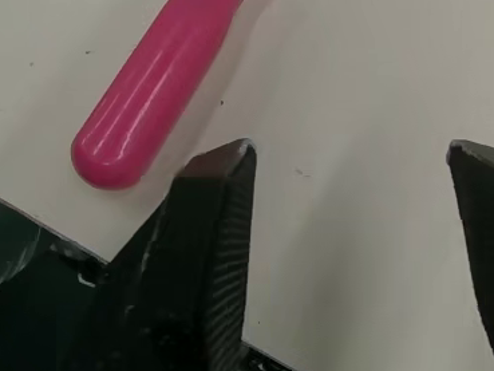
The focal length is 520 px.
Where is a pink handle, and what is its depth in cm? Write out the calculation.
Pixel: (118, 142)
Opposite edges: (138, 44), (199, 84)
Size in the image = sqrt((199 - 138)**2 + (84 - 44)**2) = 73 px
Real size ~ 2.0 cm
Depth = focal length * real size / size in the image = 520 * 2.0 / 73 = 14.2 cm
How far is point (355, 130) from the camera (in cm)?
16.1
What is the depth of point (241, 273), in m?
0.084
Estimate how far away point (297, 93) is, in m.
0.163
